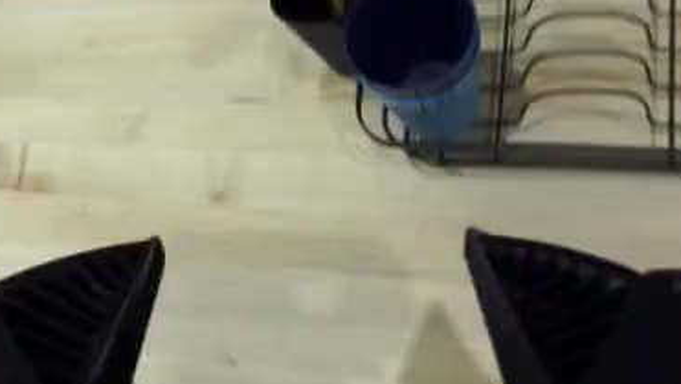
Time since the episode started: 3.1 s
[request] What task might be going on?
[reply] Possibly loading or unloading a dish rack
[request] What distance is there between the rack at column 591, row 33 and the spot at column 105, row 98? (in cm) Round it. Number only.
[reply] 41
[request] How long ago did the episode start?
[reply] The episode started 3.1 seconds ago.
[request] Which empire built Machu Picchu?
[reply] Machu Picchu was built by the Inca Empire.
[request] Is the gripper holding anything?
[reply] No, the gripper is open and empty.
[request] Of the spot at column 65, row 70 and the rack at column 591, row 33, which one is farther from the camera?
[reply] spot at column 65, row 70
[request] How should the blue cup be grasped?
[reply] Gently, by its sides or rim
[request] what depth is the spot at column 105, row 98 at
(in cm) Round it. Number only.
[reply] 59
[request] The spot at column 96, row 184 or the blue cup at column 417, row 48: which one is nearer the camera?
[reply] blue cup at column 417, row 48
